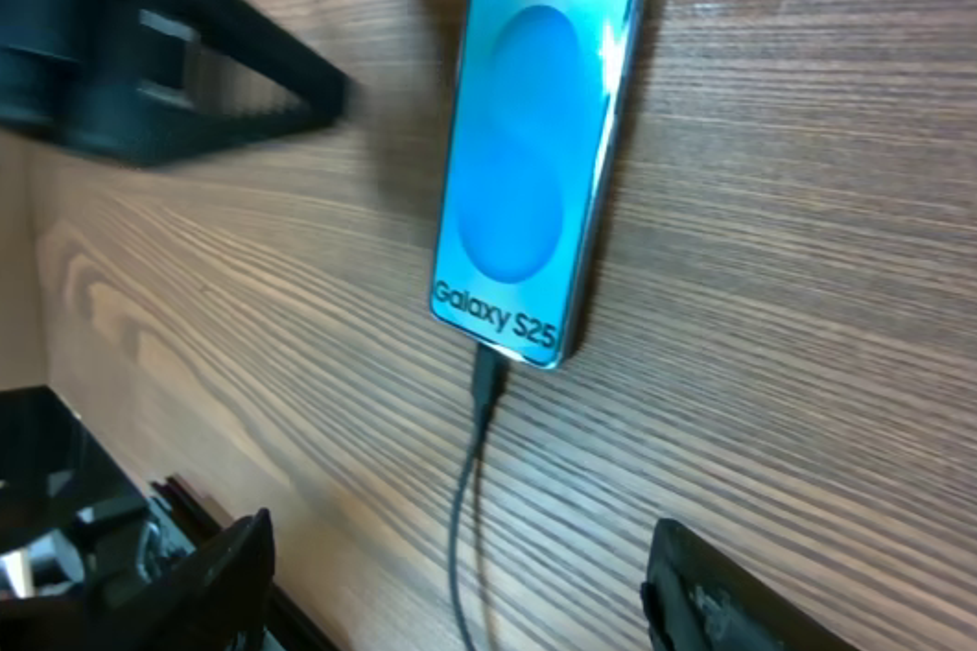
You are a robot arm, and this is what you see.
the phone at (546, 43) offset from gripper (L/R): 2.8 cm right
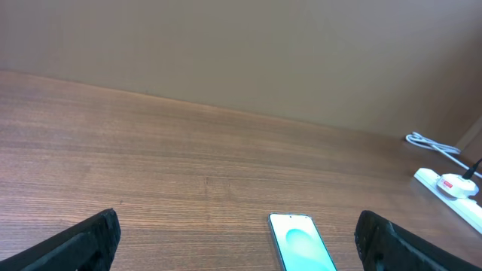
the phone at (303, 254) offset from gripper (L/R): 7.8 cm right
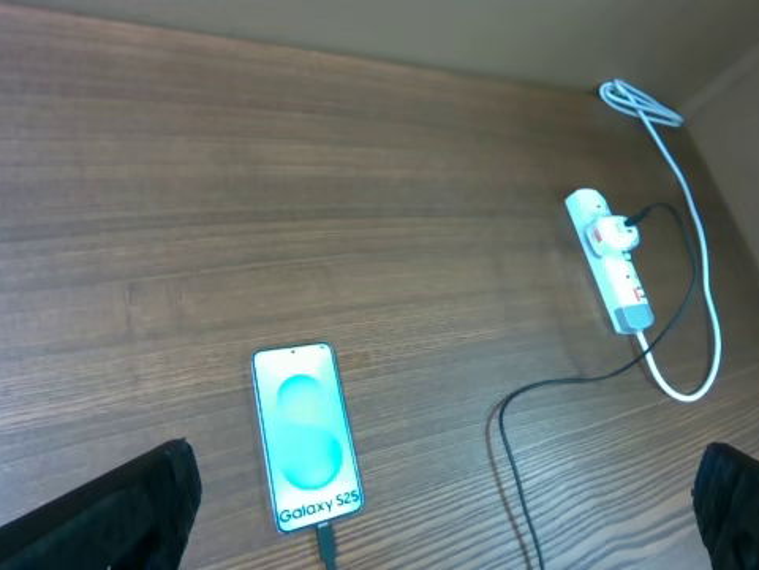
the phone at (315, 483) offset from gripper (L/R): 11.2 cm left
